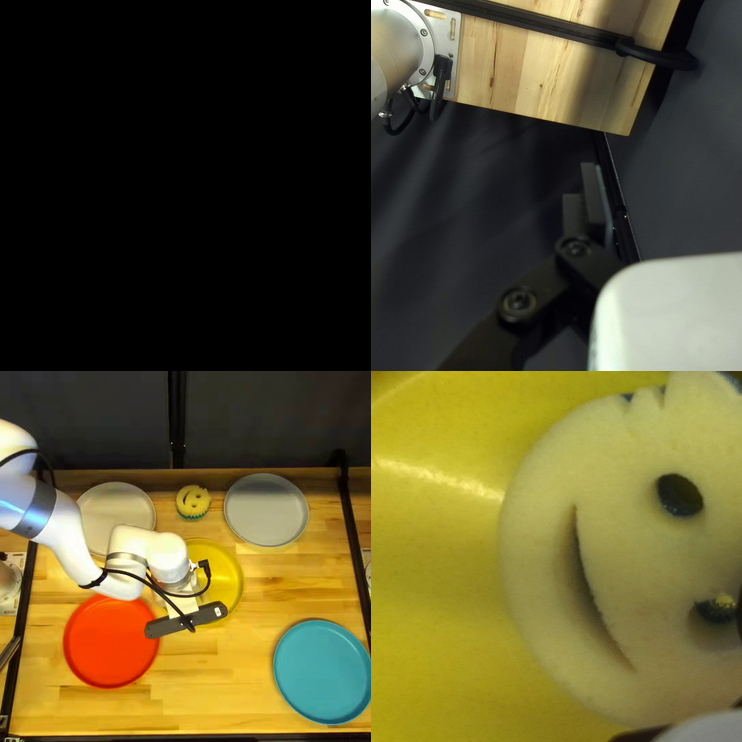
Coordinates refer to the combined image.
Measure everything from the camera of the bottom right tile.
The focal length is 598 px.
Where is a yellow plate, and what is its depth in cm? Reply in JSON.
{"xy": [383, 594], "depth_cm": 24.6}
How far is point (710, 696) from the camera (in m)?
0.176
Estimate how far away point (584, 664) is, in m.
0.184
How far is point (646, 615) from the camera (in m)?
0.174
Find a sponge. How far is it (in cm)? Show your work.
Pixel: (645, 539)
Opposite edges: (572, 695), (738, 386)
Size in pixels = √((738 − 572)² + (695 − 386)²) = 351 px
True size ≈ 10.2 cm
Depth = focal length × true size ÷ size in pixels = 598 × 10.2 ÷ 351 = 17.4 cm
